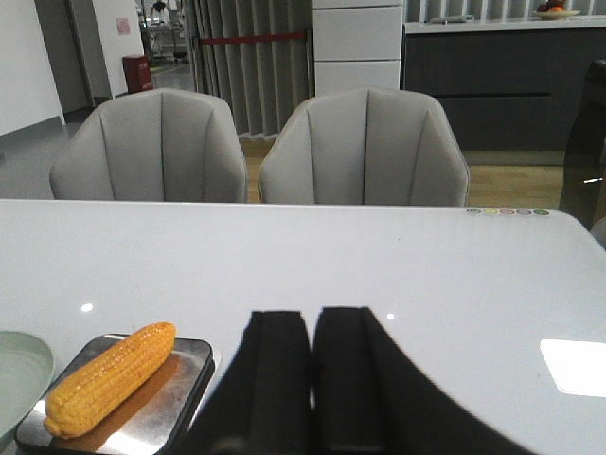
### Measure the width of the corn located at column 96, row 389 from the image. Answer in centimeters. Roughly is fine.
4 cm, roughly.

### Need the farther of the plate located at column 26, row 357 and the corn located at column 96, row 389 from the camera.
the plate

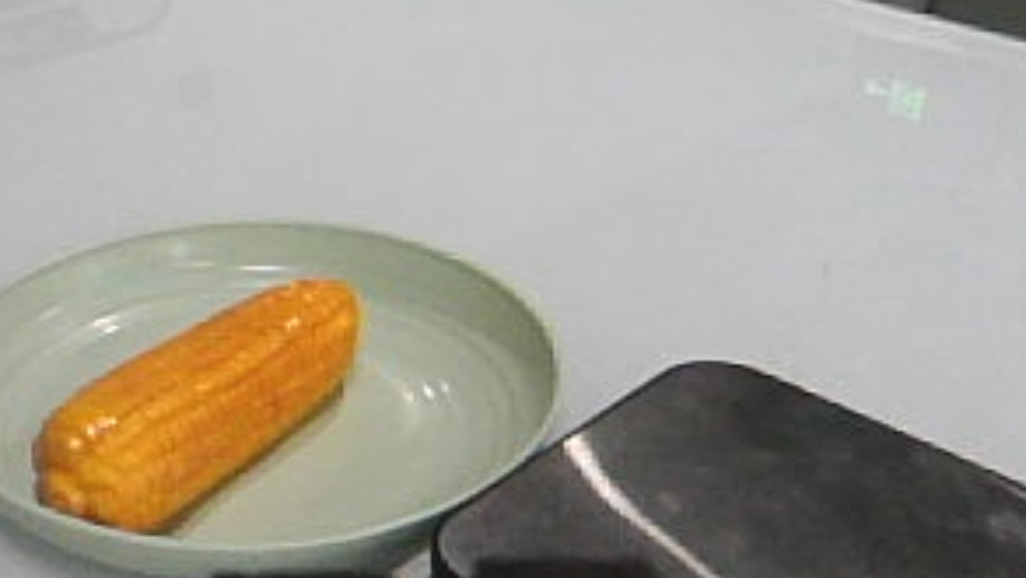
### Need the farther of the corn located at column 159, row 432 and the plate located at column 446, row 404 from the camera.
the plate

